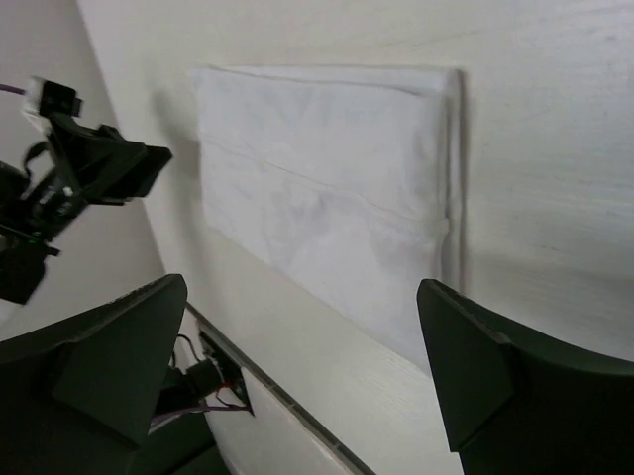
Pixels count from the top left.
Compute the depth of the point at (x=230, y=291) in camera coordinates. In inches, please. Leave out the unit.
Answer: 22
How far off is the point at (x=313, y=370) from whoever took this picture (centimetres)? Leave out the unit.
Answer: 43
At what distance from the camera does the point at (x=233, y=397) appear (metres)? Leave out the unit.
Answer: 0.73
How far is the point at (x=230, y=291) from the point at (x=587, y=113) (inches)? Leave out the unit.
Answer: 19
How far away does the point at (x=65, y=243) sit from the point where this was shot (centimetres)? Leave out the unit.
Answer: 80
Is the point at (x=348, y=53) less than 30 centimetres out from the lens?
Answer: yep
